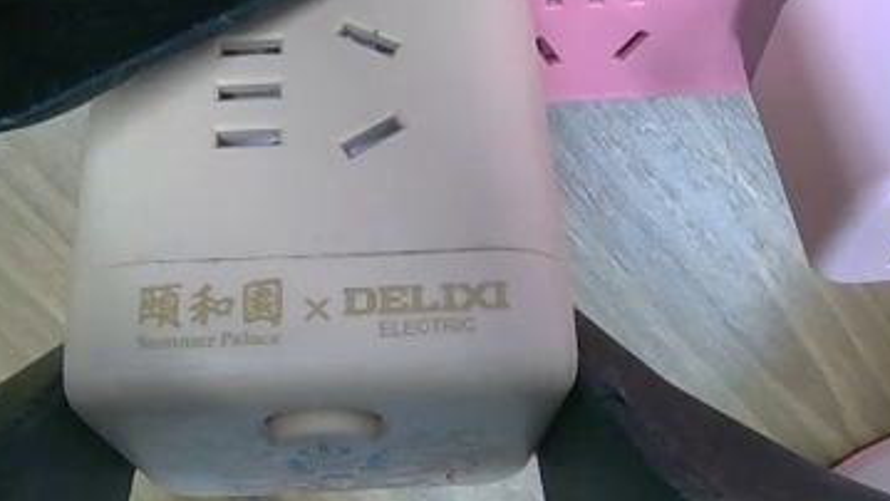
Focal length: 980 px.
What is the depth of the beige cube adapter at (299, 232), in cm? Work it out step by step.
True size ≈ 5.5 cm
Edges: (78, 248), (561, 214)
Apparent size = √((561 − 78)² + (248 − 214)²) = 484 px
Depth = focal length × true size ÷ apparent size = 980 × 5.5 ÷ 484 = 11.1 cm
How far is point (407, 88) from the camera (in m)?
0.115
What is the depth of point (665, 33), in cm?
15.1
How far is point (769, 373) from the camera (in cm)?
21.6
